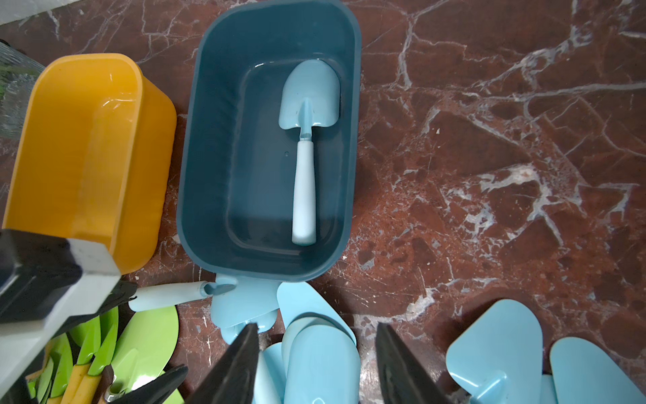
From the jaws, the dark blue box at pixel (195, 139) is off to the left as seen in the photo.
The horizontal direction the yellow box at pixel (87, 139) must move in the image to reach the dark blue box at pixel (195, 139) is right.
best vertical move in the frame to get closer to the yellow box at pixel (87, 139): up
